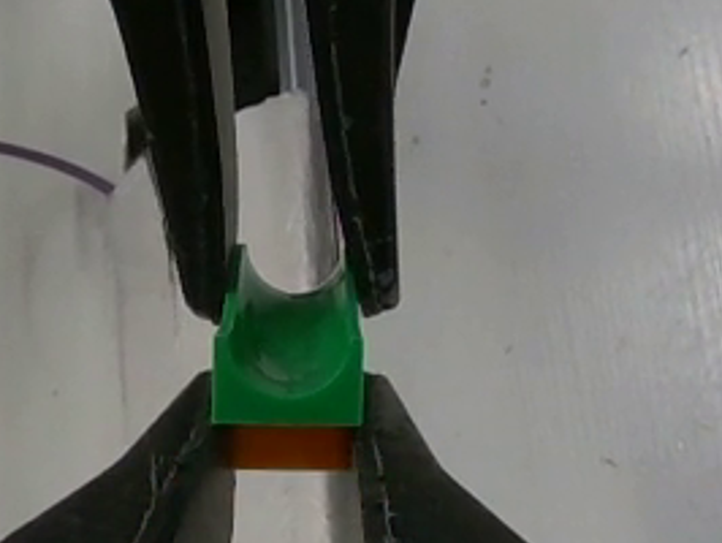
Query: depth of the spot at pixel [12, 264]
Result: 64.3 centimeters.
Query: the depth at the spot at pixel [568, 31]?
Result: 42.1 centimeters.
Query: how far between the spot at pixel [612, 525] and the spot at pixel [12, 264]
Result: 41.7 centimeters.
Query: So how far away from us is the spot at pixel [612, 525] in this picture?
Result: 36.5 centimeters.
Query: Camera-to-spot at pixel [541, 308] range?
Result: 40.1 centimeters.
